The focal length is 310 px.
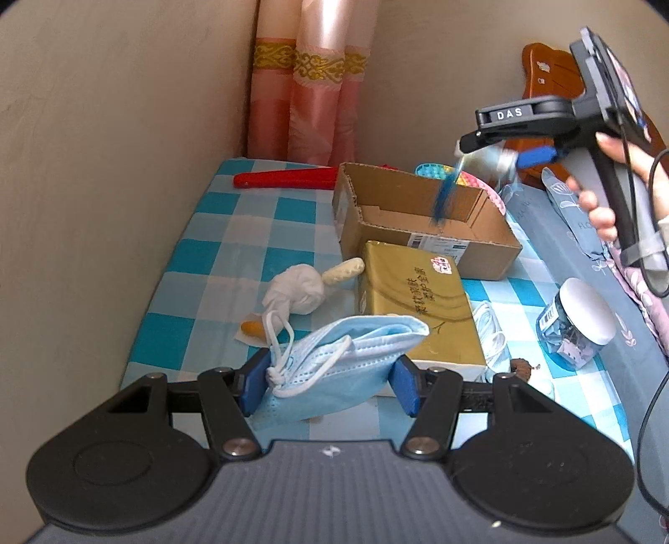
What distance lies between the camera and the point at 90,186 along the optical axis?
0.154 m

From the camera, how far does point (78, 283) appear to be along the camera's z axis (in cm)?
15.5

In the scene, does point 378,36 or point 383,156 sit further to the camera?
point 383,156

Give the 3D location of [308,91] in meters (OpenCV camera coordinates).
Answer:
(-0.040, -0.342, 0.488)

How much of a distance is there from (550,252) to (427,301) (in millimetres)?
811

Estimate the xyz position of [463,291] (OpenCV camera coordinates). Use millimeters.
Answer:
(122, 9, 269)

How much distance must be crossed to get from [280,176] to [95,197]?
1.063 ft

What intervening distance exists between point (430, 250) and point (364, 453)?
0.299 metres

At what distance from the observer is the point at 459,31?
0.792m

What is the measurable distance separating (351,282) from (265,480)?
293mm

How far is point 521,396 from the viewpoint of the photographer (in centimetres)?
8.0

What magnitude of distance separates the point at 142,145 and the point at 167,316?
16.0cm

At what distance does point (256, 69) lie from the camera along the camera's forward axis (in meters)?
0.504

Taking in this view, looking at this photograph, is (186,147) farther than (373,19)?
No

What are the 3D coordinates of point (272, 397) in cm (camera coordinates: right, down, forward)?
(-2.4, 4.7, 11.9)

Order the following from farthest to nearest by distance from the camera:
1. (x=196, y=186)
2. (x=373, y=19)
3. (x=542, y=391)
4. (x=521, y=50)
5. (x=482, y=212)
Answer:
(x=521, y=50) → (x=373, y=19) → (x=482, y=212) → (x=196, y=186) → (x=542, y=391)

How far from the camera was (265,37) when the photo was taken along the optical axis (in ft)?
1.493

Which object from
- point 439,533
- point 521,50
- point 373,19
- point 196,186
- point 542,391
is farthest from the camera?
point 521,50

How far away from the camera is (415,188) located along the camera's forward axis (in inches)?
16.54

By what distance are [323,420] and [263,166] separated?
1.371ft

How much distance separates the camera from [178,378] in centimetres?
22.9

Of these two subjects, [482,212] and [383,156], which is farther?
[383,156]

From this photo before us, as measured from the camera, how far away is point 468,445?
2.21 inches
